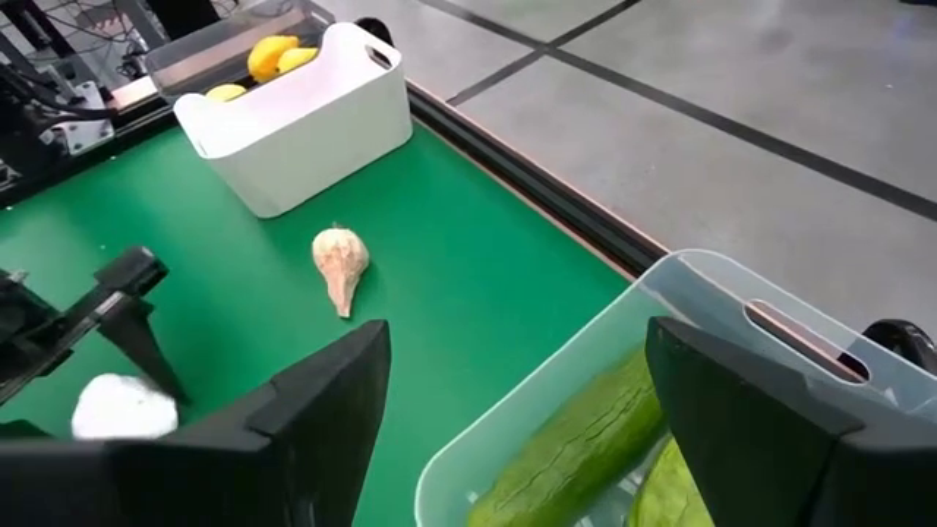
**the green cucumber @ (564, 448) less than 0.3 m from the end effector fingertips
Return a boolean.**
True

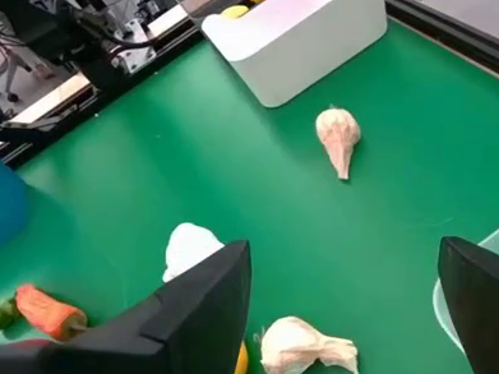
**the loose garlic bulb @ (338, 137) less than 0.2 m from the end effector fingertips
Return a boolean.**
False

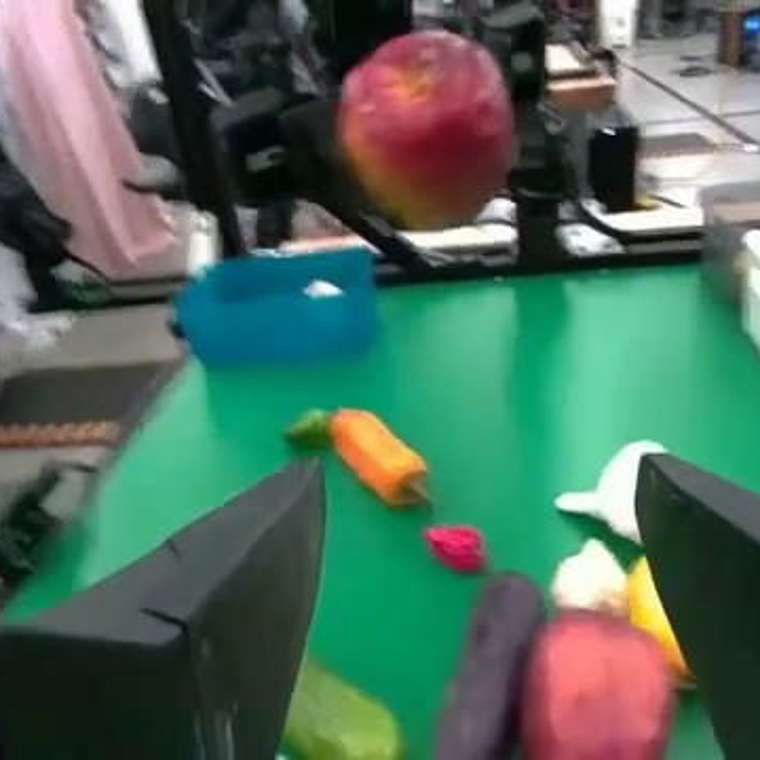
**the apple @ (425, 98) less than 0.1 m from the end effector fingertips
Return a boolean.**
False

